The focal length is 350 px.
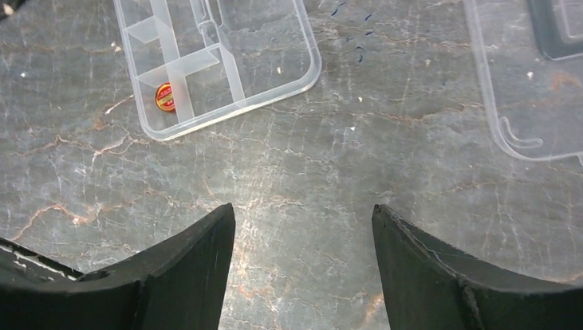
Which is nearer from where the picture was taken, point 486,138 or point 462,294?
point 462,294

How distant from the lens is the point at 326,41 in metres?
0.28

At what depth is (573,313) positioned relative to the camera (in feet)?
0.13

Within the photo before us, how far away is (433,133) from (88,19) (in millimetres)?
338

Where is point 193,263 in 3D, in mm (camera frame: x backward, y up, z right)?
(-95, -27, -27)

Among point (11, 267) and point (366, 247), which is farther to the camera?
point (11, 267)

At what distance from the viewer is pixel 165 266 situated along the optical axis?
0.08 metres

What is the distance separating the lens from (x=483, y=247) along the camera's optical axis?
24.0 centimetres

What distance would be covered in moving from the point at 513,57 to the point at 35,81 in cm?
43.1

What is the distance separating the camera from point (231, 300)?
11.15 inches

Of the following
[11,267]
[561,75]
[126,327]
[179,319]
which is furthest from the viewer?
[11,267]

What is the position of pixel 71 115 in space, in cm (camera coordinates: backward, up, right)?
(-33.9, 4.7, -21.1)

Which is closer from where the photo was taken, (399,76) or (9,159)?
(399,76)

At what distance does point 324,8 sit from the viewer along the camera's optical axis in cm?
28.6

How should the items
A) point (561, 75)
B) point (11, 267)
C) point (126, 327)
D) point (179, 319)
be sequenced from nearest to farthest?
point (126, 327), point (179, 319), point (561, 75), point (11, 267)

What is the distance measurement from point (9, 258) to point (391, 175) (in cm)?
36.9

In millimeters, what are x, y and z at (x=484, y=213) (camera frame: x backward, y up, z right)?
(-242, -35, 140)

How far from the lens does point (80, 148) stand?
333mm

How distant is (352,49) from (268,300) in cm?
21.3

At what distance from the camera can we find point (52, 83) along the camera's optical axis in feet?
1.14

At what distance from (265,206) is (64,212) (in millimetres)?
200

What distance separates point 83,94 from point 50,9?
0.328 feet

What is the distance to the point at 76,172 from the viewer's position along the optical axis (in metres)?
0.33
